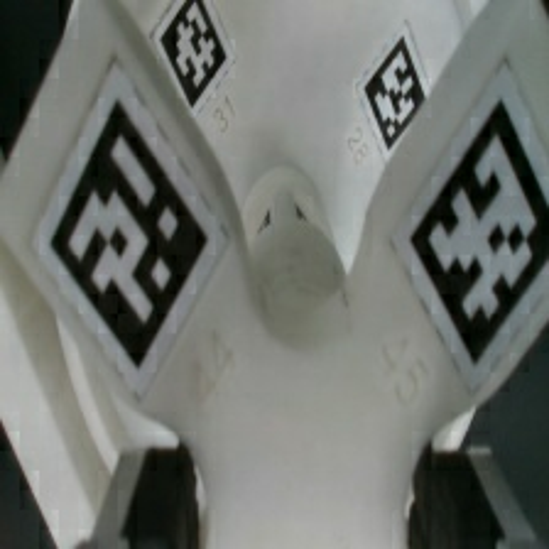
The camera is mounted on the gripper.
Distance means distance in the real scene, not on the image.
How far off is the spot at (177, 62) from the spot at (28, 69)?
2.7 in
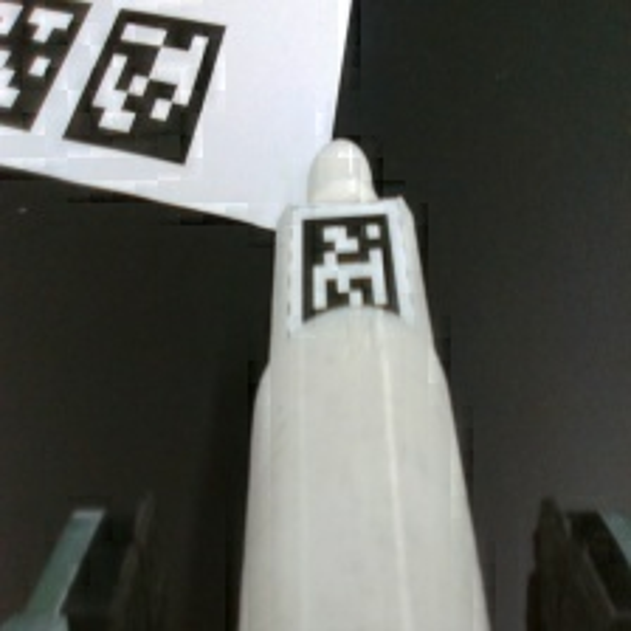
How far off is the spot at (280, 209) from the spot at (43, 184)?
3.2 in
